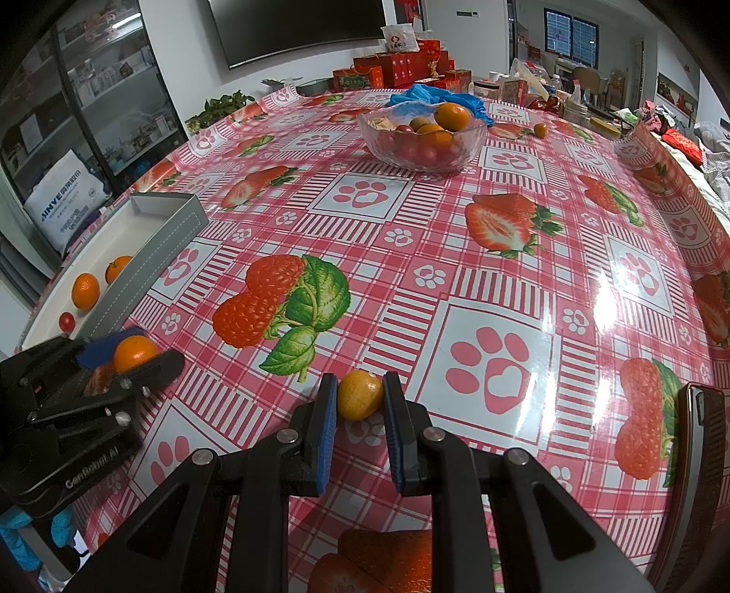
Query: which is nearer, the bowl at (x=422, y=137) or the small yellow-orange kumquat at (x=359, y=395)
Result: The small yellow-orange kumquat.
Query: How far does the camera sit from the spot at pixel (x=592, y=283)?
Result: About 5.5 inches.
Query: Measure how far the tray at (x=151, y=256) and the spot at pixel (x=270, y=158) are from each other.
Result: About 7.9 inches.
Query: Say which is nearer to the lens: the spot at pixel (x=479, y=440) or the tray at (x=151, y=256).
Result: The spot at pixel (x=479, y=440).
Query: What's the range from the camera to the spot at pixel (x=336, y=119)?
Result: About 14.9 inches.
